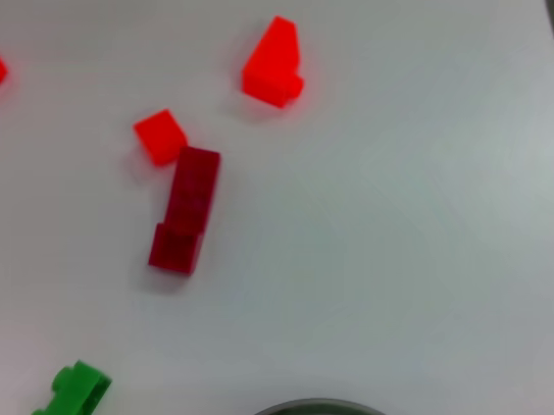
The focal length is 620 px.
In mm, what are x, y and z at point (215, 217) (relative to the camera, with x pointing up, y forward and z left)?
(-4, 241, 24)

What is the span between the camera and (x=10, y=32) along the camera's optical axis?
0.273 m

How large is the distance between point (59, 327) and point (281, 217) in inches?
3.53

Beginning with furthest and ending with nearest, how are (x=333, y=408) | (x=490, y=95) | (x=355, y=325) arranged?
(x=490, y=95)
(x=355, y=325)
(x=333, y=408)

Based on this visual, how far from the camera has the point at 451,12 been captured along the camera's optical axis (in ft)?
0.936

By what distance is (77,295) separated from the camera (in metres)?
0.227

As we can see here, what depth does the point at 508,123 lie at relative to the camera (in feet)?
0.859

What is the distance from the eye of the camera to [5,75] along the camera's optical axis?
0.264 meters

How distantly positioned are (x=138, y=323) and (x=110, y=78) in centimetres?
10.7

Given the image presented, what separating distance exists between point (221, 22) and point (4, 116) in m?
0.099

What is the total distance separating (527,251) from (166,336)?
0.140 metres

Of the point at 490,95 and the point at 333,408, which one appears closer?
the point at 333,408

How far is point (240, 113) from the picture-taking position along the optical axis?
0.853 ft

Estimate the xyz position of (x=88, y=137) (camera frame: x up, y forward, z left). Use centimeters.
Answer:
(2.8, 25.3, 7.6)

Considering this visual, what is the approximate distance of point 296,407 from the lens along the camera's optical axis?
0.193 metres

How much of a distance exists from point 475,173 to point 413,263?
48 millimetres

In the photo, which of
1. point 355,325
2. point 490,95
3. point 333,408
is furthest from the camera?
point 490,95

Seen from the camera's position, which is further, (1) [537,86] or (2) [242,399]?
(1) [537,86]

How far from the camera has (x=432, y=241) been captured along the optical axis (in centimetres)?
23.9

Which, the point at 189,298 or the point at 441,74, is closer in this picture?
the point at 189,298

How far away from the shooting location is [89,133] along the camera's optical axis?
25.4 centimetres

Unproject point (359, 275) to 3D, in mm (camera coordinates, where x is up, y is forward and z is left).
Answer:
(-26, 233, -31)

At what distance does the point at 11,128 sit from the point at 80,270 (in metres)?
0.068
